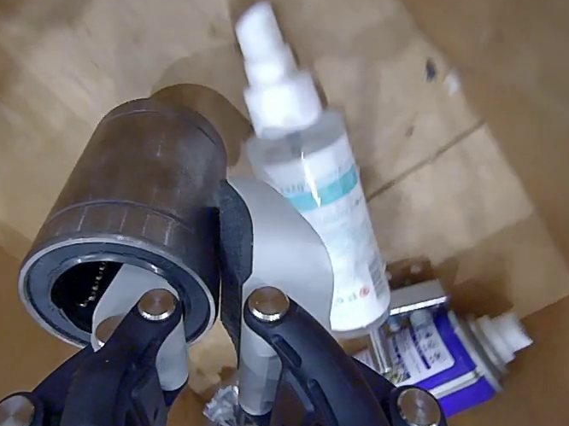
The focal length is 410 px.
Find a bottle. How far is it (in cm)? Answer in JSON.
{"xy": [298, 151], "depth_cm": 14.6}
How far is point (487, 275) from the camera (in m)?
0.208
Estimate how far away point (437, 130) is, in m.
0.175
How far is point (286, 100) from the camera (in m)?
0.145
